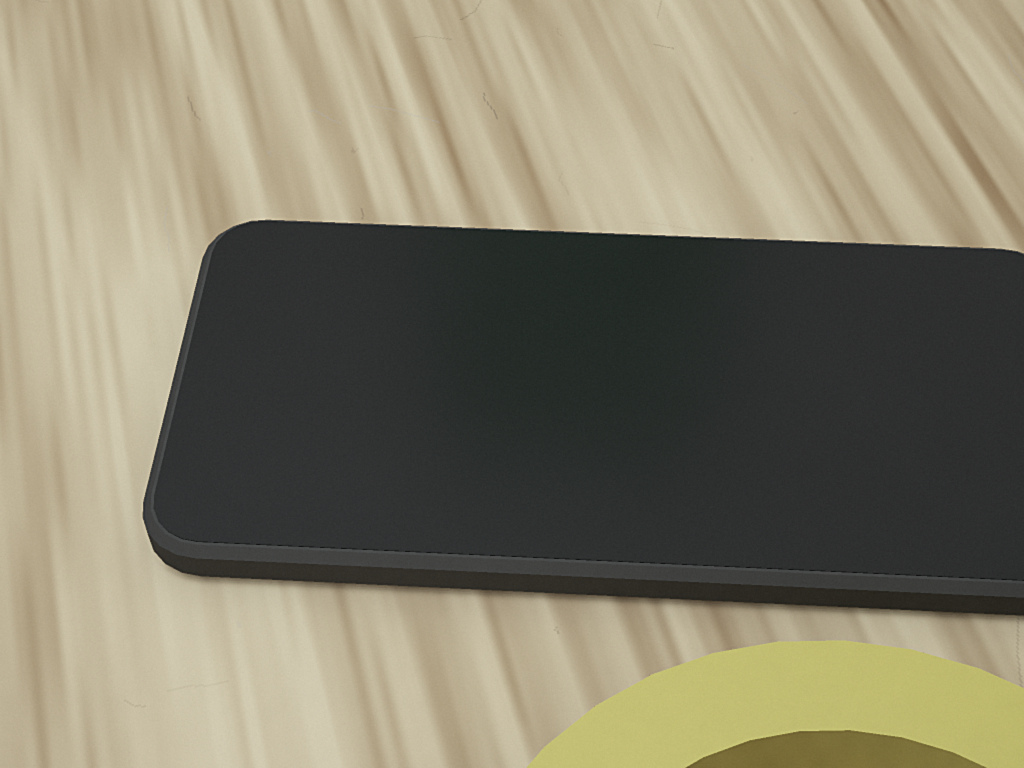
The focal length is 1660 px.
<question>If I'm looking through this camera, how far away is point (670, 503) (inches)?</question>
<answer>10.1 inches.</answer>
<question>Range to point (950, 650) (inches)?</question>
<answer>9.8 inches.</answer>
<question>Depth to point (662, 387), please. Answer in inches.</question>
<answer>10.7 inches.</answer>
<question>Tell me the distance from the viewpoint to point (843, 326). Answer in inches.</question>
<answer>11.0 inches.</answer>
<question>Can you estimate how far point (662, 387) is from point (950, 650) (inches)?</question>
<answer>2.4 inches.</answer>
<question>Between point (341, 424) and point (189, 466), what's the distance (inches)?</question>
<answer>1.0 inches.</answer>
